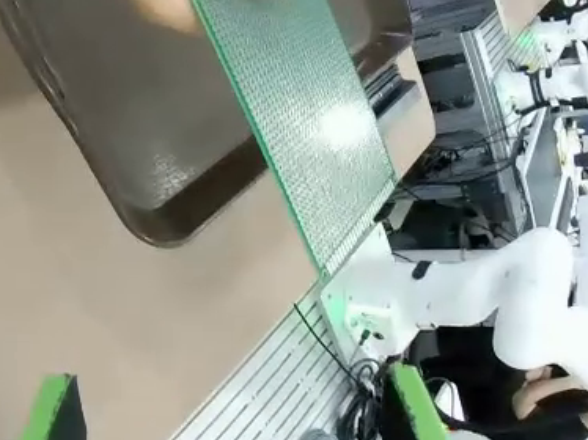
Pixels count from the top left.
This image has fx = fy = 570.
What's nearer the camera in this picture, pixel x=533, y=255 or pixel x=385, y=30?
Pixel x=385, y=30.
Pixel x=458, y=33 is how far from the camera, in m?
~1.75 m.
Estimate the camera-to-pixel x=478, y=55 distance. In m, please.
~1.72 m.
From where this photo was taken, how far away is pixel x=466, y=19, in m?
~2.00 m.
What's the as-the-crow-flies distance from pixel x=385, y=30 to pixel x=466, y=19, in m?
~1.67 m.
